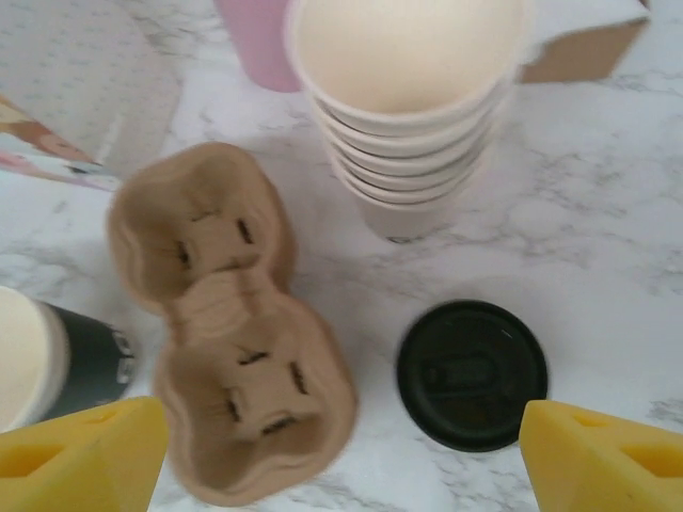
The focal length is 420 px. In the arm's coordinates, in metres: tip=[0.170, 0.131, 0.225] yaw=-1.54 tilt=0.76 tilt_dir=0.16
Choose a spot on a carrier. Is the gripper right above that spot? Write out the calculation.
Carrier: at (229, 325)
Where the gripper would land: (383, 398)
Offset right in the image ≈ -0.084 m
Offset up in the image ≈ 0.042 m
Image right, in the arm's axes = (cos(yaw), sin(yaw)) = (cos(-1.54), sin(-1.54)) = (0.031, -1.000)
Image up, in the arm's axes = (-sin(yaw), cos(yaw)) = (1.000, 0.031)
Move = offset right * image right + offset up * image up = -0.084 * (0.031, -1.000) + 0.042 * (1.000, 0.031) = (0.039, 0.085) m
New position = tip + move = (0.170, 0.131) + (0.039, 0.085) = (0.209, 0.216) m
Distance to move = sqrt(0.039^2 + 0.085^2) = 0.094 m
Lined up (within 0.02 m)? 0.094 >= 0.02, so no
